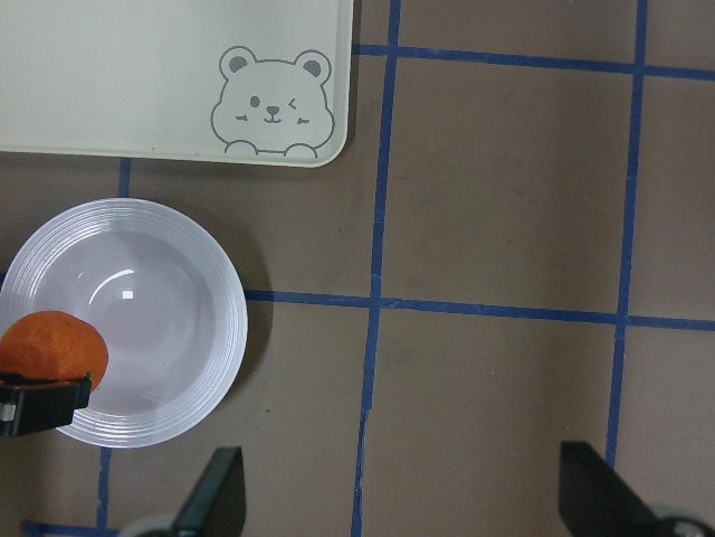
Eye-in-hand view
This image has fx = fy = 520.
(1) how far left or right do the fingers have to go to be in line with the orange at (56, 346)
In mm, please.
Solution: 242mm left.
(2) In your own frame, how far and which ways do you need to move to touch the tray at (219, 81) in mm?
Solution: 145mm left, 196mm up, 352mm forward.
(3) How far is the orange at (56, 346) from me, looking through this camera in mm?
Solution: 393mm.
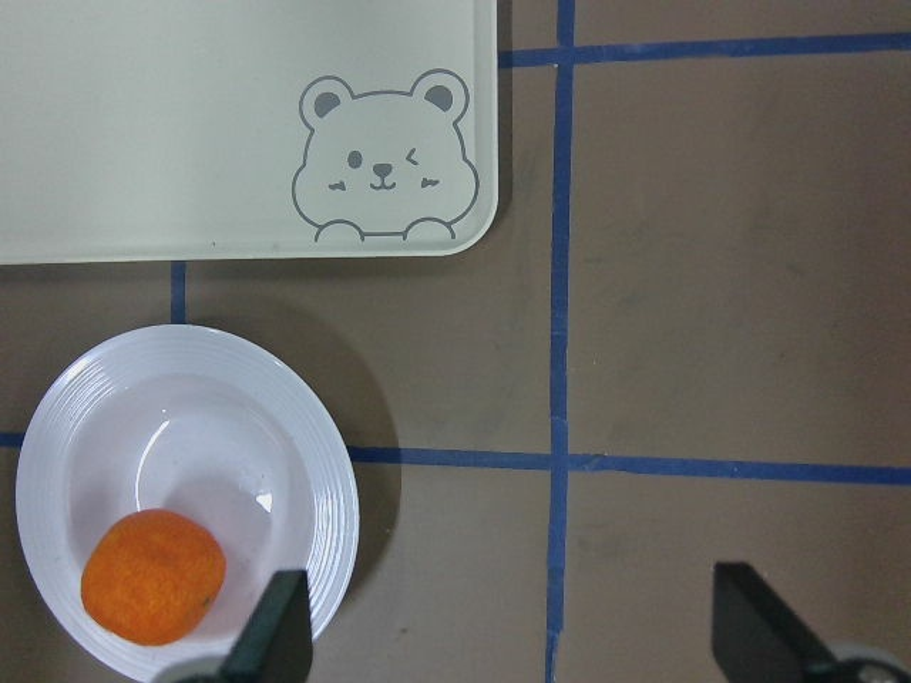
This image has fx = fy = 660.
(4) how far left or right do the fingers have to go to be in line with the tray at (175, 128)
In mm, please.
Solution: 191mm left.
(5) How far is the orange at (153, 575) from me, looking through this camera in mm?
Solution: 367mm.
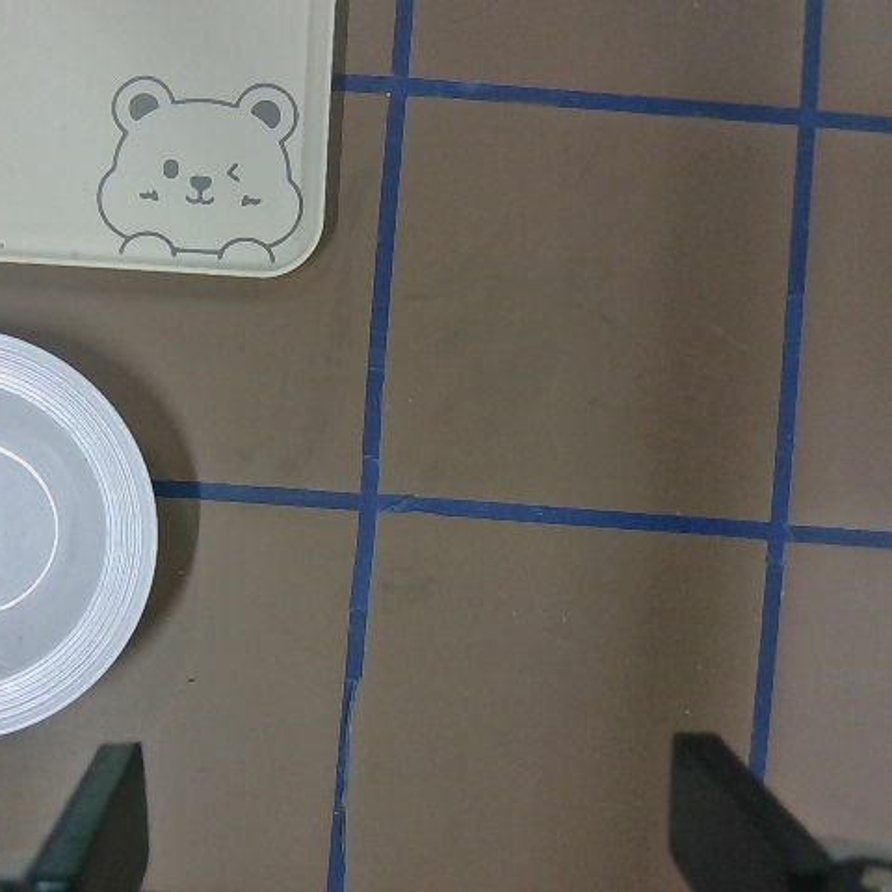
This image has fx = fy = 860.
(6) how far left or right do the fingers have to go to be in line with the tray at (142, 134)
In mm, please.
Solution: 124mm left.
(7) How far is the tray at (142, 134) from me, looking through this camera in mm?
Solution: 490mm.
